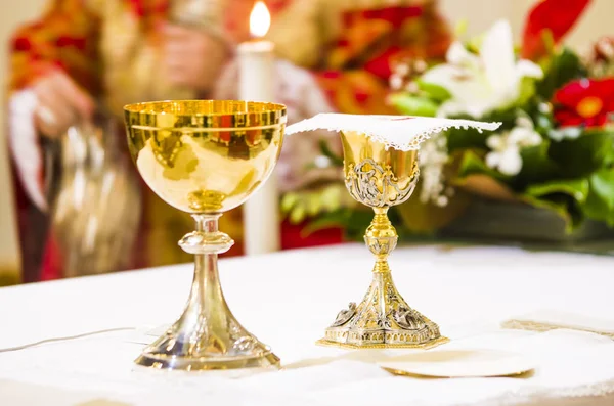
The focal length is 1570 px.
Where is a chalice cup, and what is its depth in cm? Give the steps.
Pixel: (206, 190)
Edges: (204, 100), (208, 368)
Size in the image = sqrt((208 - 204)^2 + (368 - 100)^2) = 268 px
True size: about 20.7 cm
Depth = focal length * true size / size in the image = 1570 * 20.7 / 268 = 121.3 cm
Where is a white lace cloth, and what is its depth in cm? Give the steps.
Pixel: (388, 127)
Edges: (288, 127), (498, 127)
Size in the image = 498 - 288 = 210 px
True size: about 17.5 cm
Depth = focal length * true size / size in the image = 1570 * 17.5 / 210 = 130.8 cm
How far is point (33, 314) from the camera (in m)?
1.485
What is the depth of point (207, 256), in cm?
123.9
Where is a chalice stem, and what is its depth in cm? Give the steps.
Pixel: (206, 287)
Edges: (206, 215), (206, 345)
Size in the image = 345 - 215 = 130 px
True size: about 10.2 cm
Depth = focal length * true size / size in the image = 1570 * 10.2 / 130 = 123.2 cm
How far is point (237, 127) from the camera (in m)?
1.194
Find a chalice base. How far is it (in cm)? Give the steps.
Pixel: (208, 349)
Edges: (143, 351), (269, 349)
Size in the image = sqrt((269 - 143)^2 + (351 - 349)^2) = 126 px
True size: about 9.8 cm
Depth = focal length * true size / size in the image = 1570 * 9.8 / 126 = 122.1 cm
